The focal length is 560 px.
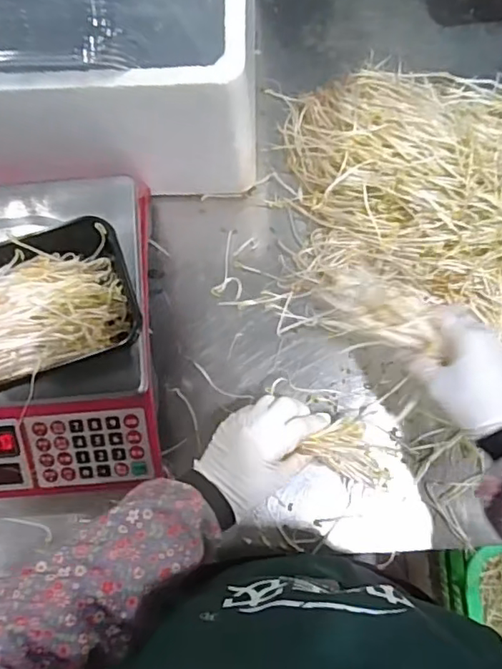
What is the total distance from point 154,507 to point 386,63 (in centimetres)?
58.3

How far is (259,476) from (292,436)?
0.149ft

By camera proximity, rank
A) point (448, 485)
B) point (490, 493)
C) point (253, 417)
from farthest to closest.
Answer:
1. point (448, 485)
2. point (253, 417)
3. point (490, 493)

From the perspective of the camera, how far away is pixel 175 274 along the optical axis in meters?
0.662

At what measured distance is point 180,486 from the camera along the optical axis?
47.1cm

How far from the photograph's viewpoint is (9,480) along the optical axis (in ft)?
1.859

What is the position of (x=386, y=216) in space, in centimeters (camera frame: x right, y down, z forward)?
(14.8, -12.7, 61.4)

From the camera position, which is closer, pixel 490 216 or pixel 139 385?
pixel 139 385

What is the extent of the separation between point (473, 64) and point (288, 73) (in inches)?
8.94

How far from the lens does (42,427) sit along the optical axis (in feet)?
1.807

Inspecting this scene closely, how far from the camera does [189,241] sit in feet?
2.174

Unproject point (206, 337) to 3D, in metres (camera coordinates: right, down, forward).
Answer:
(-0.051, 0.006, 0.638)

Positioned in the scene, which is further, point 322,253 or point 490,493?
point 322,253

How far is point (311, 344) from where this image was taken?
2.044 feet

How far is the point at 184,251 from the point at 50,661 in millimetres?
438

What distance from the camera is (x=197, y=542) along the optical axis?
46.0 cm

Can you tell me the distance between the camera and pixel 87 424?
1.807 feet

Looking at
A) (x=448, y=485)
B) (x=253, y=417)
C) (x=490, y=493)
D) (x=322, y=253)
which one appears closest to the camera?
(x=490, y=493)

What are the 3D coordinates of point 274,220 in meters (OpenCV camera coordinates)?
(0.028, -0.131, 0.663)

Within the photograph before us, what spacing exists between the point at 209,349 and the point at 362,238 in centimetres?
21.3

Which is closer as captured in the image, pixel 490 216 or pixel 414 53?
pixel 490 216

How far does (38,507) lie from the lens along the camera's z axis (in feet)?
1.947

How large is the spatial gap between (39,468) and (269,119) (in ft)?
1.563
